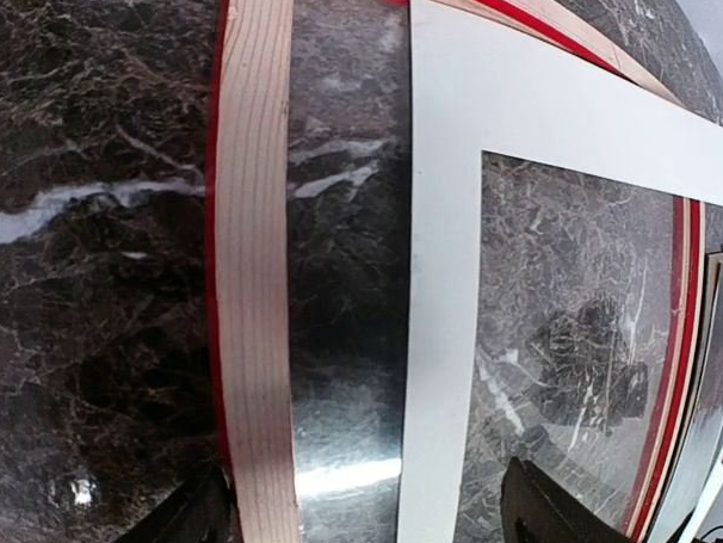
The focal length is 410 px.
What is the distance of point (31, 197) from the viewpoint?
75mm

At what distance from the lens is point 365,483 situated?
0.13m

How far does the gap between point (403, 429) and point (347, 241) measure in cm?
6.6

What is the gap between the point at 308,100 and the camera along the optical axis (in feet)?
0.35

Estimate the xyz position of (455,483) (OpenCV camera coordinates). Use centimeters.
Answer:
(3.8, 8.5, 14.7)

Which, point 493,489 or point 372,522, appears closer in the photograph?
point 372,522

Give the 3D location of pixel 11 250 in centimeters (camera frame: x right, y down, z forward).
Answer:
(-8.4, -0.5, 7.3)

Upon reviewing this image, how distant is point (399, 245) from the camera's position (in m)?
0.12

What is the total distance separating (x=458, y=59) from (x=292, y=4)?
0.06m

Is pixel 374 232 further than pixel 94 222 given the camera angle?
Yes

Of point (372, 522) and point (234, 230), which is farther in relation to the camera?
point (372, 522)

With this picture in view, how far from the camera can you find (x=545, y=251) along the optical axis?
16.0 centimetres

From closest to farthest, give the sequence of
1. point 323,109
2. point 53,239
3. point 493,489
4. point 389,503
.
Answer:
1. point 53,239
2. point 323,109
3. point 389,503
4. point 493,489

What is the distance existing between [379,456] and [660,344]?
244 mm

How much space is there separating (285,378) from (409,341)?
44mm

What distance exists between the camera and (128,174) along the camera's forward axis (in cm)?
8.6

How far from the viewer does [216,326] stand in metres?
0.10

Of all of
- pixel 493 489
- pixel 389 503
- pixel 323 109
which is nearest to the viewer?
pixel 323 109

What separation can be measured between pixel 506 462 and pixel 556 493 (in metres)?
0.10

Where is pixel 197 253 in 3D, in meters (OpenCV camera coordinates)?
(-0.041, -0.004, 0.096)

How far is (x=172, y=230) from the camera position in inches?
3.66

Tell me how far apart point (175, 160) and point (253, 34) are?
0.132 feet

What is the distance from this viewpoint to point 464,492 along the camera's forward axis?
0.15 m
